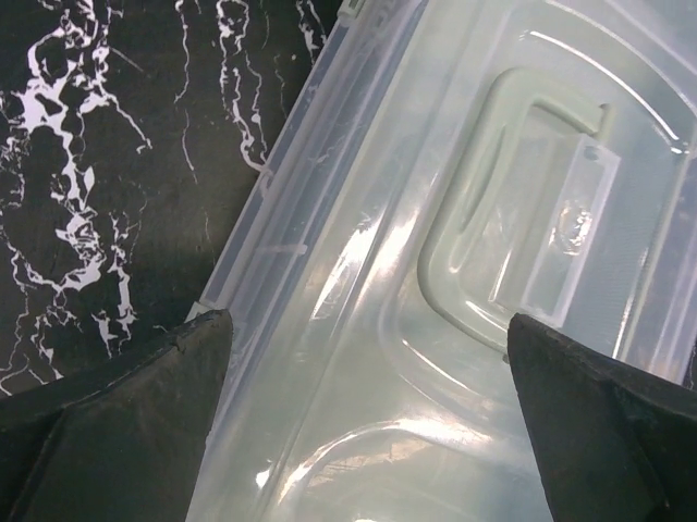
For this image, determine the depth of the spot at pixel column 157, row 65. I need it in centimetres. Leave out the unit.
35

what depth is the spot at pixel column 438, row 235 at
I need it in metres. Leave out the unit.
0.18

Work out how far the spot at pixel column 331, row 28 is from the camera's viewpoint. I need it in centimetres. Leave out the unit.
39

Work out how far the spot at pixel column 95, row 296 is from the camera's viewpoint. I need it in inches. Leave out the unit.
13

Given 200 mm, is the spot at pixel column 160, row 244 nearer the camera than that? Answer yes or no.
No.

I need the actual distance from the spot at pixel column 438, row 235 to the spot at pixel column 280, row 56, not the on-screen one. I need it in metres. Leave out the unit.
0.26

